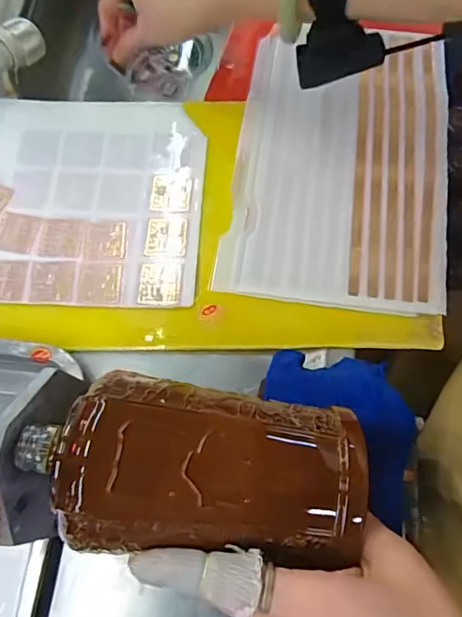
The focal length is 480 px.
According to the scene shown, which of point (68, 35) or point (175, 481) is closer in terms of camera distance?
point (175, 481)

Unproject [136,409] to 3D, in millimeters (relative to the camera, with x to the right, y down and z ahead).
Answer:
(-46, 50, 245)

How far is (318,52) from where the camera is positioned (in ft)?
1.232

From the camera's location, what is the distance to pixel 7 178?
45.9 cm

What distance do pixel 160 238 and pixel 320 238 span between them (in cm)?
14.0

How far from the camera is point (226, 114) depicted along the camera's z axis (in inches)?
17.73

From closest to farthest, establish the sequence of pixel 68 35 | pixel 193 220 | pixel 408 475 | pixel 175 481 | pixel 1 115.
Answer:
pixel 175 481 < pixel 408 475 < pixel 193 220 < pixel 1 115 < pixel 68 35

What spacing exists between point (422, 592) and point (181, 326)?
245 mm

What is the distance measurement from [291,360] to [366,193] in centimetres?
17.3

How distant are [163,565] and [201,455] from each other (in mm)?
54

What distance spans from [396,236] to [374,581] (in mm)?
265

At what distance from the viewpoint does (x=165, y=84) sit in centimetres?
52.4

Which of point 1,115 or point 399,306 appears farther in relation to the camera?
point 1,115

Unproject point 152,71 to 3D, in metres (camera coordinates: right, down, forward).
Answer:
(-0.084, -0.258, 0.519)

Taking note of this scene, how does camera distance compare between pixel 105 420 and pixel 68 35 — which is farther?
pixel 68 35

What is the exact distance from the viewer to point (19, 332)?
0.411 meters

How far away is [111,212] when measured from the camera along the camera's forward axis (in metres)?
0.430

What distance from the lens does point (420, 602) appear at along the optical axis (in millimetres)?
226

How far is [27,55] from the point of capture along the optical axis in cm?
46.4

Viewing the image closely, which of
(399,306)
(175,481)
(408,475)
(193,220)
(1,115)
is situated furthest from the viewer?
(1,115)

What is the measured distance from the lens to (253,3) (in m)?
0.389

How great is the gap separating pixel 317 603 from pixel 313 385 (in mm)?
138

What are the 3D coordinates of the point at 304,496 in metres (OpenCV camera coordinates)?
(0.039, 0.098, 0.256)
